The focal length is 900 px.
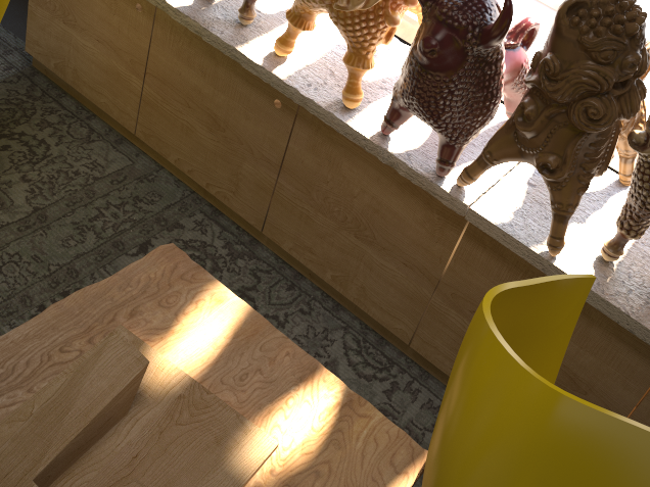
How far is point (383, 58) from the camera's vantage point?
2096mm

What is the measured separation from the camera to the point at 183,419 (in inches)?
60.3

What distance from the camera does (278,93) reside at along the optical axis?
2000 millimetres

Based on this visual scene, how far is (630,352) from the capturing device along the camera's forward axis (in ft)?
5.75

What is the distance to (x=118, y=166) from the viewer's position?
2.38 m

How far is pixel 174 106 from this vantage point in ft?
7.34

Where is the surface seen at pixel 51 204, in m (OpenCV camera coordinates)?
(-0.67, -0.10, 2.22)

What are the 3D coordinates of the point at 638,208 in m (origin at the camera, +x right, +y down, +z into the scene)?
(0.57, -0.06, 1.64)

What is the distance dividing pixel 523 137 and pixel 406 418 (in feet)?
2.39

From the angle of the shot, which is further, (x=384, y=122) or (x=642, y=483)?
(x=384, y=122)

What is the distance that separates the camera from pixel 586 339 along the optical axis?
1802 millimetres

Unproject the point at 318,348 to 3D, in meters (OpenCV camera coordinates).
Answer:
(-0.01, 0.24, 2.12)

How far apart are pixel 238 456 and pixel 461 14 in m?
0.83

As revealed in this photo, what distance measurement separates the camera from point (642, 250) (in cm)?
182

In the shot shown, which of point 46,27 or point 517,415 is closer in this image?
point 517,415

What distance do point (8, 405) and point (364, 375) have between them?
0.86 m

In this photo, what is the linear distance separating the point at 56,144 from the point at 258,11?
26.7 inches

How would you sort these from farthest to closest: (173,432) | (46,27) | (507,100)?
(46,27)
(507,100)
(173,432)

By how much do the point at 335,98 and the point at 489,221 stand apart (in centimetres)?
43

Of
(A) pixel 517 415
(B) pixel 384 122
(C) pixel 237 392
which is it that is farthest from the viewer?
(B) pixel 384 122

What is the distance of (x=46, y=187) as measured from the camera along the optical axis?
2259mm

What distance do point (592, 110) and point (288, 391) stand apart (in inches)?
28.2
